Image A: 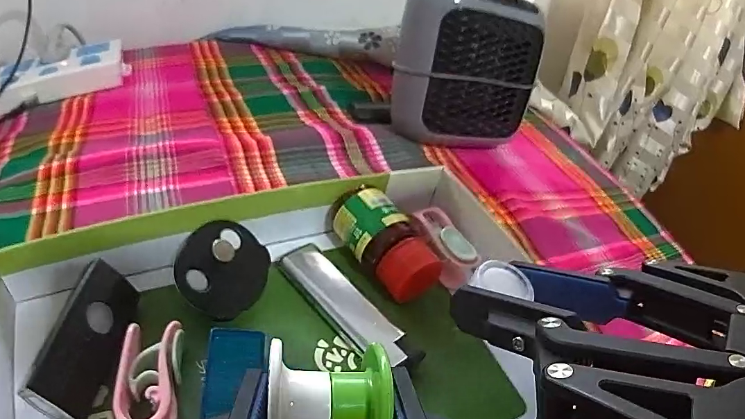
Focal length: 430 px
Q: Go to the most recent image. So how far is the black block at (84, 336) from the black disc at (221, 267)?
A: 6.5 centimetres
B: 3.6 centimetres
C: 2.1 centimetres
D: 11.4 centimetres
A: A
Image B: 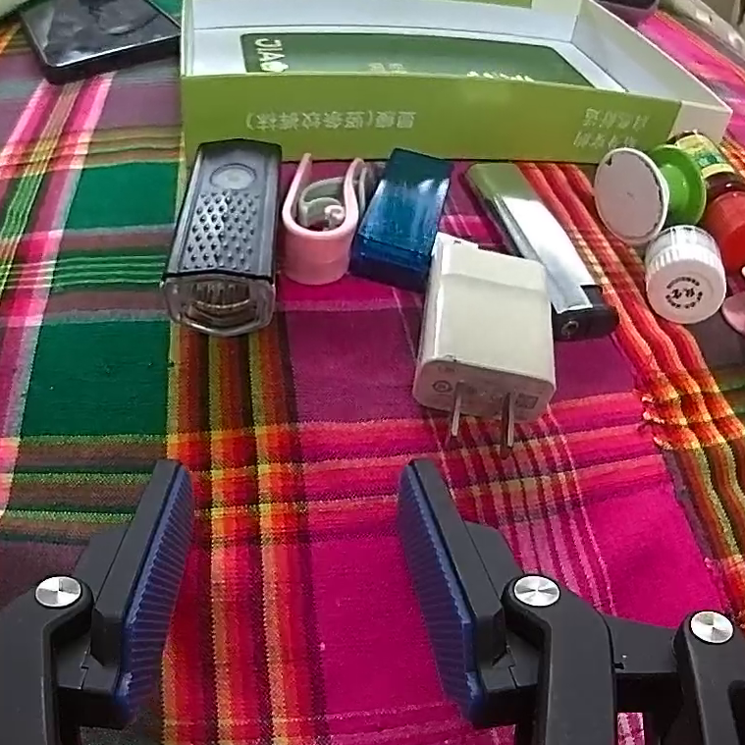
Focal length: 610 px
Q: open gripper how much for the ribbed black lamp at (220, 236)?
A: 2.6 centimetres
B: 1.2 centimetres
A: A
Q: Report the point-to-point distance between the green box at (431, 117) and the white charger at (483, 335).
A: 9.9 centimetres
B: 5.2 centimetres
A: A
